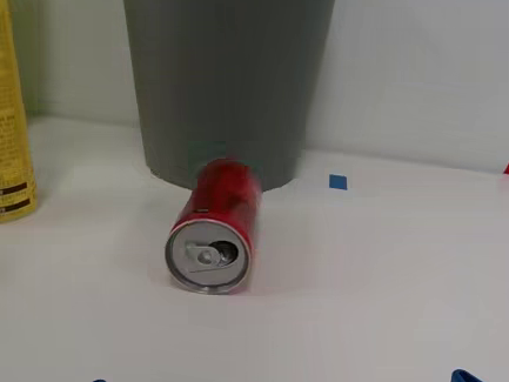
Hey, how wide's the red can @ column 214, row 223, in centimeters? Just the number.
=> 4.9
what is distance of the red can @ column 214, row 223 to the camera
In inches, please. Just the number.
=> 10.6
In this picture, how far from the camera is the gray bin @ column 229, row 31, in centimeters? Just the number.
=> 35.1
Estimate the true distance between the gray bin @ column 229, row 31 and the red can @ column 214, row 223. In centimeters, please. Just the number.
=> 17.3
